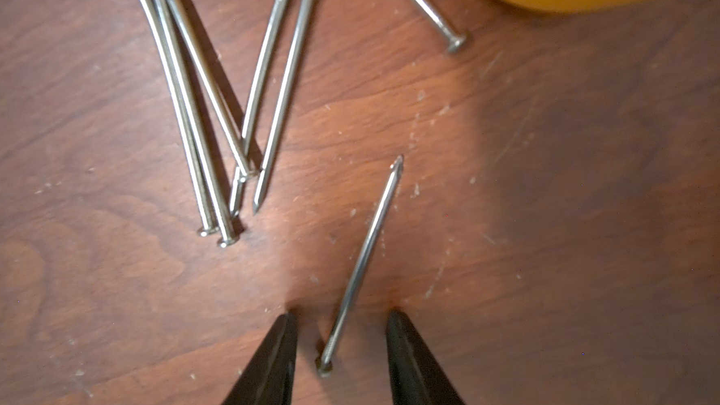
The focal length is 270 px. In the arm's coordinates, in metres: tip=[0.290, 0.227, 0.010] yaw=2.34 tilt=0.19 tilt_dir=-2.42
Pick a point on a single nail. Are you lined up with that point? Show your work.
Single nail: at (364, 261)
Spot straight below the gripper: (345, 331)
Gap right in the image ≈ 0.006 m
Gap up in the image ≈ 0.025 m
Image right, in the arm's axes = (cos(yaw), sin(yaw)) = (cos(2.34), sin(2.34)) = (-0.696, 0.718)
Image up, in the arm's axes = (-sin(yaw), cos(yaw)) = (-0.718, -0.696)
Move = gap right × image right + gap up × image up = 0.006 × (-0.696, 0.718) + 0.025 × (-0.718, -0.696) = (-0.022, -0.013) m
Goal = tip + move = (0.290, 0.227) + (-0.022, -0.013) = (0.268, 0.214) m
Length of the move = √((-0.022)² + (-0.013)²) = 0.026 m
Lined up (within 0.02 m)? 0.026 ≥ 0.02, so no
